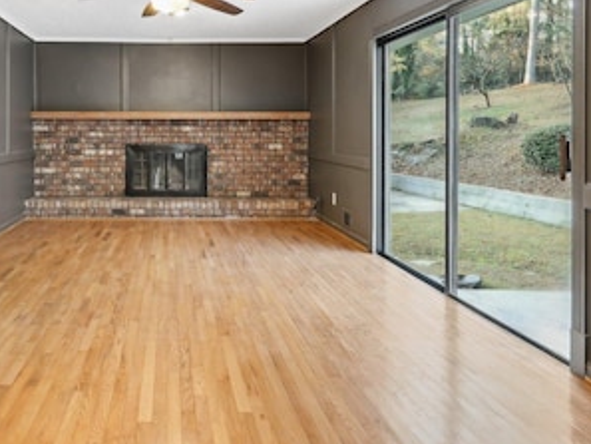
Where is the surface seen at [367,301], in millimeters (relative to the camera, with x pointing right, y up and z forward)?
(430, -507, 3974)

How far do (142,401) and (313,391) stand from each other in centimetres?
74

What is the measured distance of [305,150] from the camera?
7.83m

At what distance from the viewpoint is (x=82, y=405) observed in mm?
2233

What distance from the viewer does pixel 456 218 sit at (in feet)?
13.9

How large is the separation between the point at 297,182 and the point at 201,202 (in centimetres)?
139

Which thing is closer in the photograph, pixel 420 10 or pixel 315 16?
pixel 420 10

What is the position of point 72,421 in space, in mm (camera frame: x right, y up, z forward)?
(-862, -765, 2107)

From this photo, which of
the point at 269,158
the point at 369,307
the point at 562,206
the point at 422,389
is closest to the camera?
the point at 422,389

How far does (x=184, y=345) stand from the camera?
9.67ft

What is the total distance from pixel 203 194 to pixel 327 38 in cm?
261

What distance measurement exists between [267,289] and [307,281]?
40 cm

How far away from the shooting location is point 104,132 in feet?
23.5

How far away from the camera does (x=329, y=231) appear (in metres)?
6.71

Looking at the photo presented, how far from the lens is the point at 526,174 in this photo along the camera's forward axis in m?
3.52

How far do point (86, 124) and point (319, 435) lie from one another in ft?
19.7

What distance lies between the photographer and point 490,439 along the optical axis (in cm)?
234

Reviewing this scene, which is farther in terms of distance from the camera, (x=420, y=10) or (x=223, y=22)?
(x=223, y=22)

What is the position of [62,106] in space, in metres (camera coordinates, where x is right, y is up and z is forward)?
(-3.16, 1.56, 6.98)

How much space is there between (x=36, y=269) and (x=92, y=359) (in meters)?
1.96

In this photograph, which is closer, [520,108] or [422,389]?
[422,389]

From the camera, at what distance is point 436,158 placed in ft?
14.6

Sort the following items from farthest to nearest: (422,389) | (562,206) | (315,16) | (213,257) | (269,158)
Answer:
(269,158), (315,16), (213,257), (562,206), (422,389)
